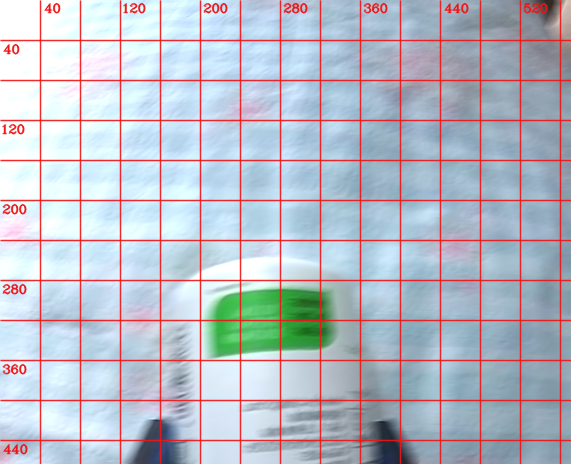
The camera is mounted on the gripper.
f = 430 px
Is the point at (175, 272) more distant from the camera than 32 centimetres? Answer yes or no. No.
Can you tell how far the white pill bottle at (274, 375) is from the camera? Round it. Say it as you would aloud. Eight centimetres.
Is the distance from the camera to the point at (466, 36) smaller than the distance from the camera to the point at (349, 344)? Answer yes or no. No.
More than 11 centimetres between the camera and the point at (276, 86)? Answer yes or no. Yes.
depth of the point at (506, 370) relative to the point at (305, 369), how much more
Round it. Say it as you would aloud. Four centimetres.
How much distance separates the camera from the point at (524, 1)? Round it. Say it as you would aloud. Twenty-nine centimetres.
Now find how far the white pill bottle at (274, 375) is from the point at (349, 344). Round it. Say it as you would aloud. Two centimetres.
